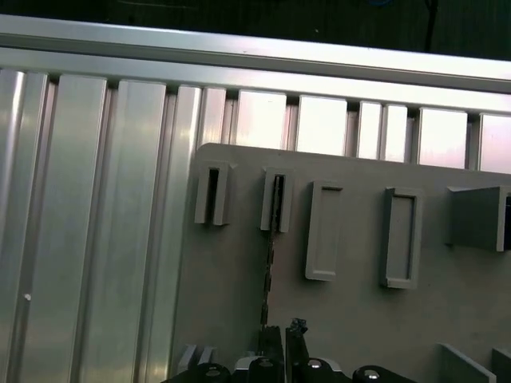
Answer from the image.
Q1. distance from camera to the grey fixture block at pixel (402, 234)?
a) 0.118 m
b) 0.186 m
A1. b

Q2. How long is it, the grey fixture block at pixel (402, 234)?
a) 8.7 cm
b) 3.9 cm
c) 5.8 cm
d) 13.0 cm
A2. c

